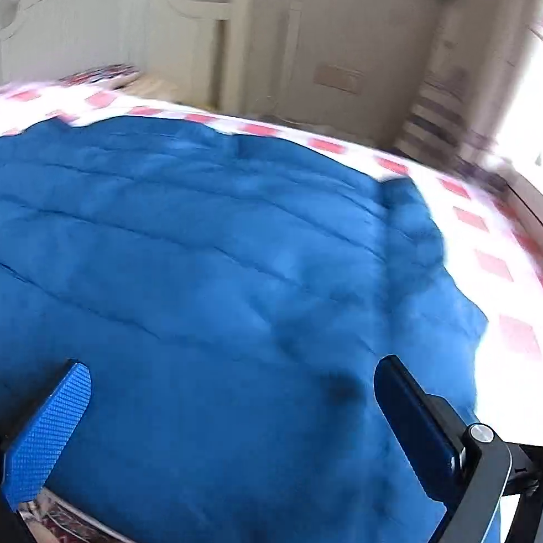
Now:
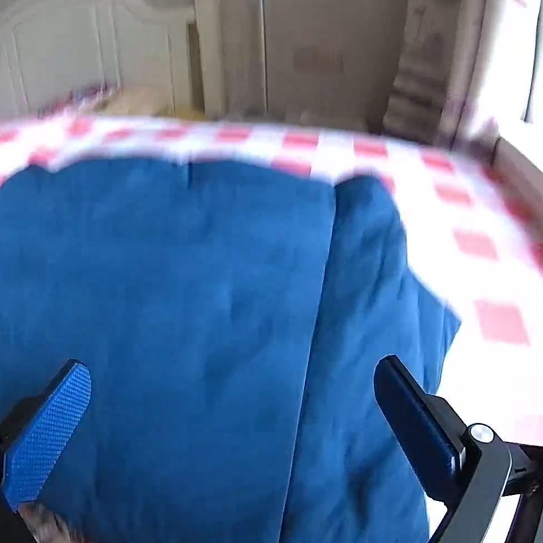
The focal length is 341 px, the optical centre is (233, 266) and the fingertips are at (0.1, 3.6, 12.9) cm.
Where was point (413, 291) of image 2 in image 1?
[456, 291]
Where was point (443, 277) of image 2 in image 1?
[468, 288]
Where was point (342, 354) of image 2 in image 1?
[405, 335]
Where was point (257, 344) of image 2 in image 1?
[316, 322]
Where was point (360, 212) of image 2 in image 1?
[404, 210]
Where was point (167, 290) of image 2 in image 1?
[215, 261]
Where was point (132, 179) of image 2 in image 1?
[177, 141]
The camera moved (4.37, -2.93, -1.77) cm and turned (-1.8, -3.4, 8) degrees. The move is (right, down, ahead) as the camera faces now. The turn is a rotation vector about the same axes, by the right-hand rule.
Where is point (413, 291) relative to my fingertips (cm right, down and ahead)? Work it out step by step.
In image 1: (456, 291)
Lens distortion: too large to triangulate
Depth by eye ≈ 20.6 cm
Right of the camera ≈ 12.1 cm
Down from the camera ≈ 1.7 cm
From the fingertips = (right, down, depth) - fingertips = (12.1, 1.7, 20.6) - (0.1, 3.6, 12.9) = (12.0, -1.9, 7.7) cm
If I closed now, would that point be between the fingertips? no
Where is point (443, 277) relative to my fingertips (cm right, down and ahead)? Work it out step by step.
In image 1: (468, 288)
Lens distortion: too large to triangulate
Depth by eye ≈ 26.9 cm
Right of the camera ≈ 19.2 cm
Down from the camera ≈ 1.1 cm
From the fingertips = (right, down, depth) - fingertips = (19.2, 1.1, 26.9) - (0.1, 3.6, 12.9) = (19.1, -2.5, 14.0) cm
If I closed now, would that point be between the fingertips? no
